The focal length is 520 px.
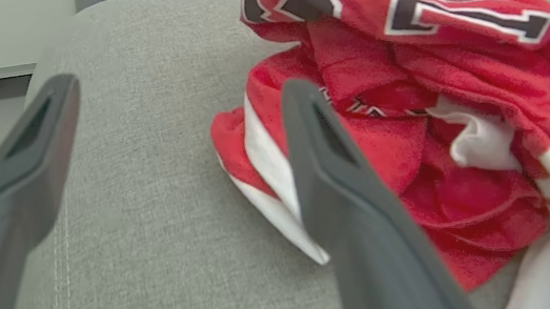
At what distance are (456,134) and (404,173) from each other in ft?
0.10

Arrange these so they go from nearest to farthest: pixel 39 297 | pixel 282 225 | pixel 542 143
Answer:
pixel 542 143 → pixel 282 225 → pixel 39 297

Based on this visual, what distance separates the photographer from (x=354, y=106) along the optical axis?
0.24 meters

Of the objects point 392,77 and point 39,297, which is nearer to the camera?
point 392,77

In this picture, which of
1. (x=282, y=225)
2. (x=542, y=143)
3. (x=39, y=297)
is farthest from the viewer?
(x=39, y=297)

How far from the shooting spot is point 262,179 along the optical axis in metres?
0.23

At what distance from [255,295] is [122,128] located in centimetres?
12.8

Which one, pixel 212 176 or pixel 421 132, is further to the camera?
pixel 212 176

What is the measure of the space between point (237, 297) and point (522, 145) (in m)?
0.13

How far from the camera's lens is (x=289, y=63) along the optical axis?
0.813ft

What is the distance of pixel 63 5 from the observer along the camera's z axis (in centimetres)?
68.1

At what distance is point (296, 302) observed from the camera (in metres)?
0.23

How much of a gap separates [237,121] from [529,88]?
4.93 inches

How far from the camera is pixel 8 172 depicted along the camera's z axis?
76 mm

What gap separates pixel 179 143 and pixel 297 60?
0.09 m

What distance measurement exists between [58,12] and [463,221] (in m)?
0.64

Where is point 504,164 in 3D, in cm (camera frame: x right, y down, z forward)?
(8.9, 0.3, 22.2)

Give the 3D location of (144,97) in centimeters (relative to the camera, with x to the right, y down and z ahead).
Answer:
(-8.2, -3.6, 31.7)

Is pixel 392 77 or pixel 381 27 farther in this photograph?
pixel 392 77

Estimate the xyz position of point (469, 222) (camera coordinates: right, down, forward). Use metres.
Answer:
(0.077, 0.026, 0.230)

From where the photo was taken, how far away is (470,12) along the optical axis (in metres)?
0.20

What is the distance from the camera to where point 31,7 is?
0.66m

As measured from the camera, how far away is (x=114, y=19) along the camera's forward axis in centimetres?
38.9
